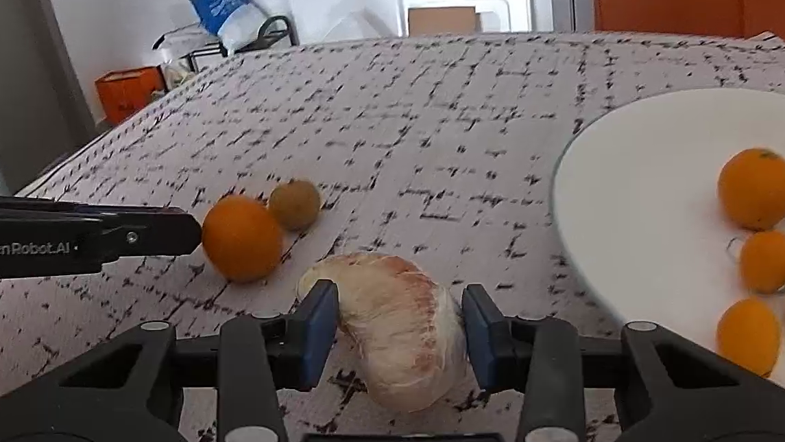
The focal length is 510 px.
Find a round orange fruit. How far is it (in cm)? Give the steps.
Pixel: (241, 235)
Edges: (216, 203), (268, 275)
Size in the image = sqrt((268 - 216)^2 + (275 - 203)^2) = 89 px
True size ≈ 4.2 cm
Depth = focal length * true size / size in the image = 510 * 4.2 / 89 = 24.1 cm
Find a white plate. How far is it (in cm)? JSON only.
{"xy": [645, 232], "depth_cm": 20.6}
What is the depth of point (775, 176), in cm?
17.9
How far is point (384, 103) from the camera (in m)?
0.38
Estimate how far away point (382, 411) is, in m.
0.17
